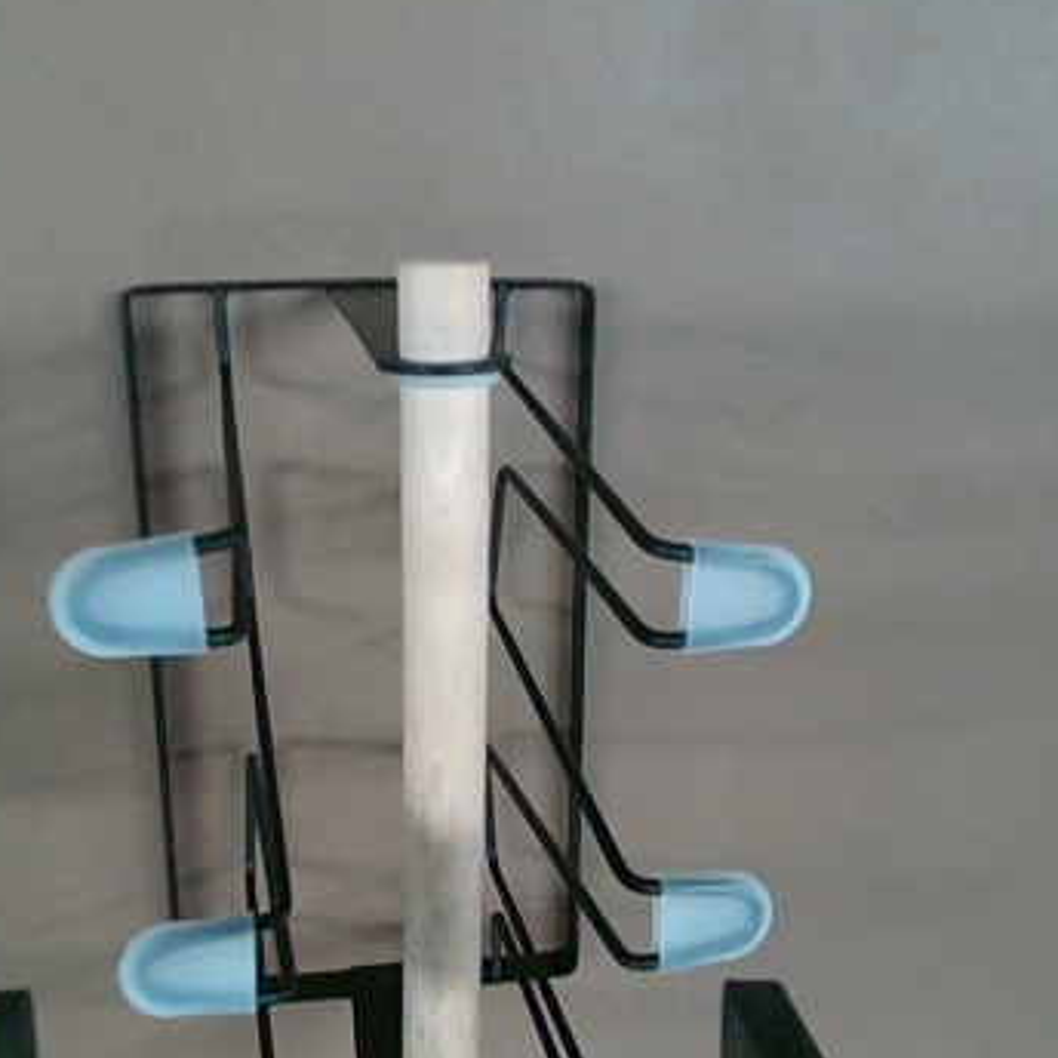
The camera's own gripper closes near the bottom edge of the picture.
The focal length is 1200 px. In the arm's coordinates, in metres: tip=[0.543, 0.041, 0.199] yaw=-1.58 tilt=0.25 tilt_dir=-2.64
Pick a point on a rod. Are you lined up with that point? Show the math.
Rod: pixel (441, 736)
Where the gripper would land: (337, 570)
Error right in the image ≈ 0.013 m
Error up in the image ≈ 0.025 m, after correcting for the viewing angle (in raw pixels, the point is below the landing spot)
Image right, in the arm's axes = (cos(yaw), sin(yaw)) = (cos(-1.58), sin(-1.58)) = (-0.009, -1.000)
Image up, in the arm's axes = (-sin(yaw), cos(yaw)) = (1.000, -0.009)
Move = error right · image right + error up · image up = 0.013 · (-0.009, -1.000) + 0.025 · (1.000, -0.009) = (0.025, -0.013) m
Target = tip + move = (0.543, 0.041) + (0.025, -0.013) = (0.568, 0.028) m
Distance to move = √(0.025² + (-0.013)²) = 0.028 m
Lined up (within 0.02 m)? 0.028 ≥ 0.02, so no
